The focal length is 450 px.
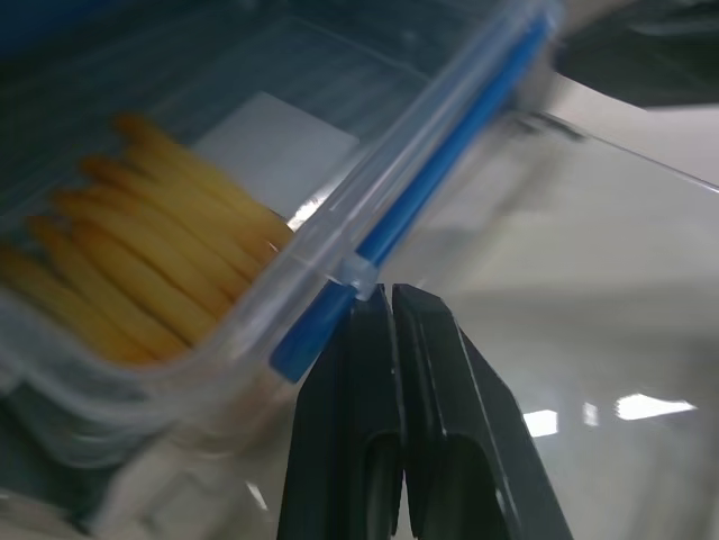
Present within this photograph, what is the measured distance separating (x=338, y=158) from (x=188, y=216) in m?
0.058

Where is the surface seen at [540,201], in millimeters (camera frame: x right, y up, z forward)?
(82, 32, 199)

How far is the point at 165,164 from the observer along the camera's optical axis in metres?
0.145

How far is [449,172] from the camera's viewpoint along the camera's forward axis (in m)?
0.106

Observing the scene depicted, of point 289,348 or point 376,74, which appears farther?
point 376,74

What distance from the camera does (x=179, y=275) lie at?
0.125 meters

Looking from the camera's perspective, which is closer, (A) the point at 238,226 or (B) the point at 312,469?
(B) the point at 312,469

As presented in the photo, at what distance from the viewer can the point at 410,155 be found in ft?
0.324

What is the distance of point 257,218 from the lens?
0.450ft

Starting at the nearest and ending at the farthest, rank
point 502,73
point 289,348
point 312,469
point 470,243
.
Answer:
point 312,469, point 289,348, point 502,73, point 470,243

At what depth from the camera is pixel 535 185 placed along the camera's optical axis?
203 millimetres

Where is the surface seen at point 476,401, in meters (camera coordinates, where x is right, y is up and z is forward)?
(0.016, -0.018, 0.062)

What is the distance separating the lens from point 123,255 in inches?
4.96

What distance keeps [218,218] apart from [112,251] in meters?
0.031

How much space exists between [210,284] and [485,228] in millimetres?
118

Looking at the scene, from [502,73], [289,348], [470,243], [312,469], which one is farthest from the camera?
[470,243]

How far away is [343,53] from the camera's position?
0.191m

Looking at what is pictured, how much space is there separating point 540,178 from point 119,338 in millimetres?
183

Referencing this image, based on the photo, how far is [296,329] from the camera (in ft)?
0.269

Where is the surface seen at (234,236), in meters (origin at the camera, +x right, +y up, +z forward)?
(-0.038, 0.011, 0.134)

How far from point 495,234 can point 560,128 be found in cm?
7.5

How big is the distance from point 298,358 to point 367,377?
2.0cm
